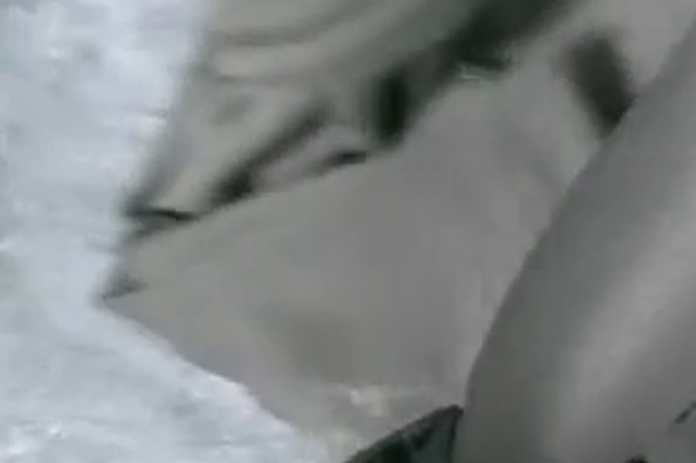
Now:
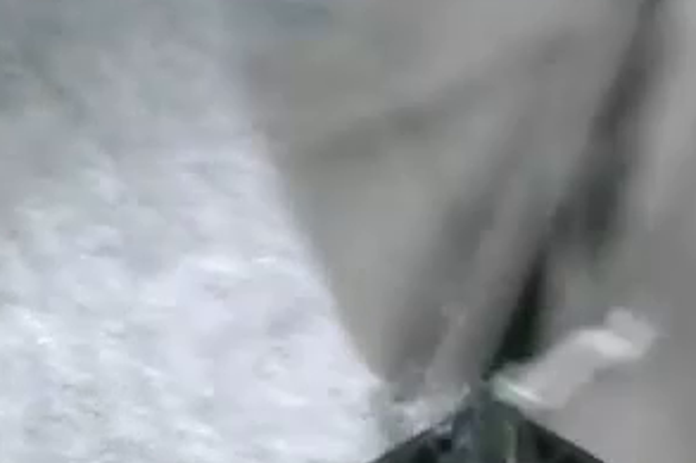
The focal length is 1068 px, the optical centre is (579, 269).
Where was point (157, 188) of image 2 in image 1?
out of view
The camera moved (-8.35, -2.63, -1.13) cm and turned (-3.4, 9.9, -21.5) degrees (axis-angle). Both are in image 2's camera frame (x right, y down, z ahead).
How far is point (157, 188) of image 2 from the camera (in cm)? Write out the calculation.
In image 1: out of view, so can't triangulate
Depth: about 20.2 cm
